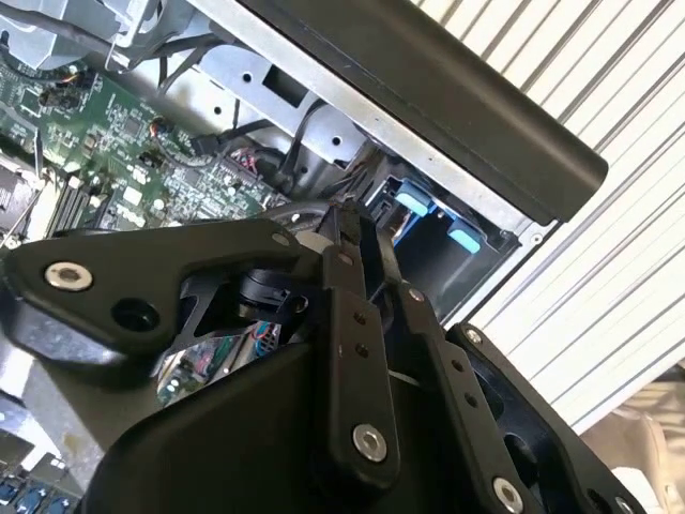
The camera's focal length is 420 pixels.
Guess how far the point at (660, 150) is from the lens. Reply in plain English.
About 32.8 cm from the camera.

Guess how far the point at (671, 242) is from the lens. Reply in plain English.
About 35.6 cm from the camera.

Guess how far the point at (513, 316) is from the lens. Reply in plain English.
About 39.8 cm from the camera.

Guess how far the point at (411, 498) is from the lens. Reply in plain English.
About 6.5 cm from the camera.

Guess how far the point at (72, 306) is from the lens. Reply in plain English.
About 6.2 cm from the camera.

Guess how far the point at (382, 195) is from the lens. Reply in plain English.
About 20.5 cm from the camera.

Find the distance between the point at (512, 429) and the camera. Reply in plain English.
Maybe 9.9 cm.

